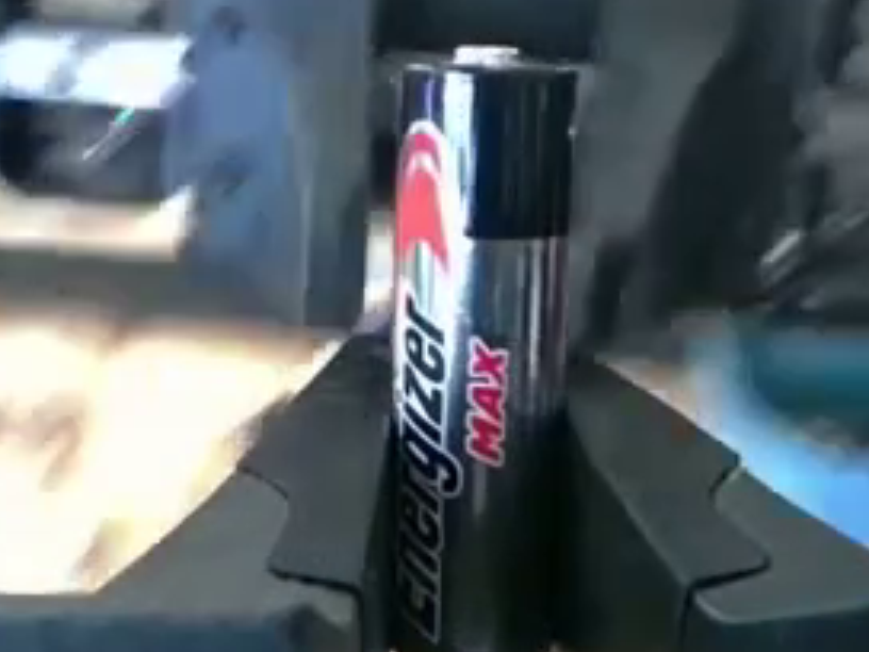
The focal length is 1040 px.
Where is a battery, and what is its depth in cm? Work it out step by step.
Pixel: (487, 100)
Edge pixels: (394, 360), (564, 367)
Size in pixels = √((564 - 394)² + (367 - 360)²) = 170 px
Actual size ≈ 1.3 cm
Depth = focal length · actual size / size in pixels = 1040 · 1.3 / 170 = 8.0 cm
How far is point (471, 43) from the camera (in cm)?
17.0
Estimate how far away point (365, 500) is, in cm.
7.0
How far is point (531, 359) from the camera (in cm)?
7.8
